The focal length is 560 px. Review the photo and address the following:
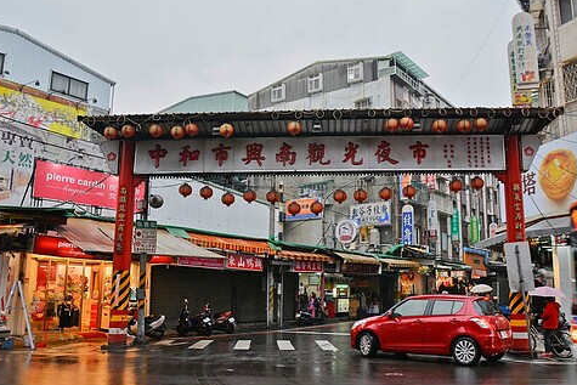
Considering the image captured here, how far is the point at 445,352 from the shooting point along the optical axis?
1245 centimetres

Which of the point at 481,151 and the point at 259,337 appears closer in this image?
the point at 481,151

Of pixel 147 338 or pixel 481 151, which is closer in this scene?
pixel 481 151

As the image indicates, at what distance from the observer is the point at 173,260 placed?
21.0 m

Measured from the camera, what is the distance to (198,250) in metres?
20.4

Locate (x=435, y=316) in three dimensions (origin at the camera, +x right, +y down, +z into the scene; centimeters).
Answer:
(337, 284, 1271)

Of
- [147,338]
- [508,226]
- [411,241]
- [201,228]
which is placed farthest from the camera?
[411,241]

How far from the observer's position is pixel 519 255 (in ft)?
46.3

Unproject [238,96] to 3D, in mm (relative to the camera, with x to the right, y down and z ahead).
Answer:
(-3663, -7091, 41695)

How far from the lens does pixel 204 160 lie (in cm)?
1682

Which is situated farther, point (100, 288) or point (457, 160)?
point (100, 288)

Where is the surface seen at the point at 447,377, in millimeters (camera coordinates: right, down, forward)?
(3043, 3529, 10569)

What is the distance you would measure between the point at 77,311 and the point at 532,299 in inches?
680

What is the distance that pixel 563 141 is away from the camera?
21.2m

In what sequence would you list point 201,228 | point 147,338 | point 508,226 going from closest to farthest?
point 508,226, point 147,338, point 201,228

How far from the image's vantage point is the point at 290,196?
41179 millimetres

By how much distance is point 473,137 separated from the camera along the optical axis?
1597 cm

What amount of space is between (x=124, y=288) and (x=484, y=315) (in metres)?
9.82

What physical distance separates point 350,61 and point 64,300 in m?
29.4

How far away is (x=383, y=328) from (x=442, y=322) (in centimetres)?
161

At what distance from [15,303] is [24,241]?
208cm

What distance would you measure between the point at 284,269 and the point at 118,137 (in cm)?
1373

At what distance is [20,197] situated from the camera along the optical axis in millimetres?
23277
